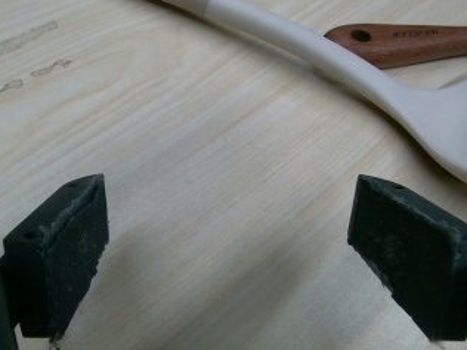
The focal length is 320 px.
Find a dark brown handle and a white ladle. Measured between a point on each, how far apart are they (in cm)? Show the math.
Dark brown handle: pixel (390, 45), depth ≈ 15.3 cm
White ladle: pixel (455, 117), depth ≈ 14.9 cm
Offset across the image ≈ 4.5 cm
Depth offset = 15.3 - 14.9 = 0.4 cm
Total distance = √(offset across the image² + depth offset²) = √(4.5² + 0.4²) = 4.5 cm
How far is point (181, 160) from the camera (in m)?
0.132
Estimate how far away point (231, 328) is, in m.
0.107
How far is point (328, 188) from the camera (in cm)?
13.1
